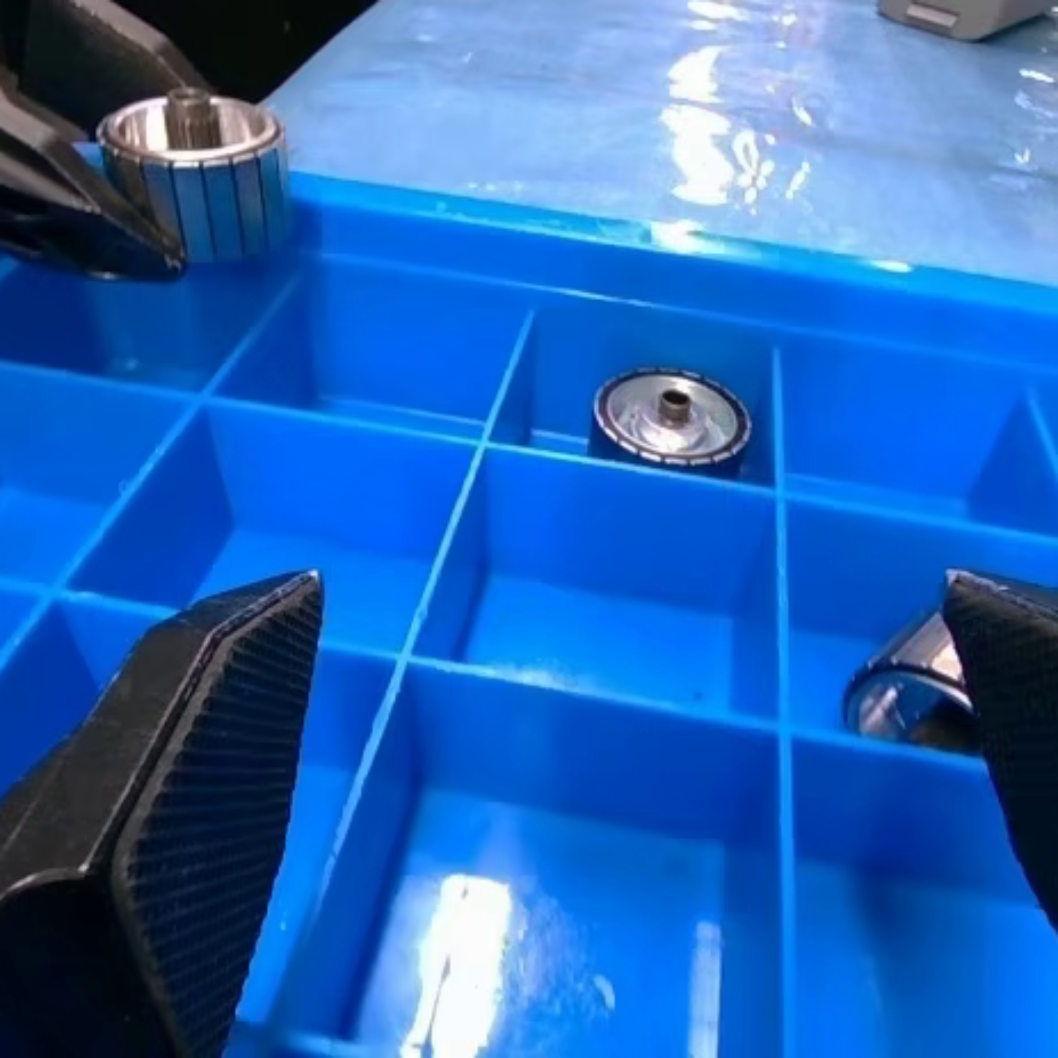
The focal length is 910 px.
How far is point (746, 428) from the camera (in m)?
0.180
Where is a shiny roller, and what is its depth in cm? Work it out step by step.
Location: (199, 156)
Opposite edges: (110, 179), (286, 171)
Size in pixels = √((286 − 110)² + (179 − 171)²) = 176 px
Physical size ≈ 3.1 cm
Depth = focal length × physical size ÷ size in pixels = 910 × 3.1 ÷ 176 = 16.0 cm
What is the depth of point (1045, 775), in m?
0.082
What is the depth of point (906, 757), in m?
0.122
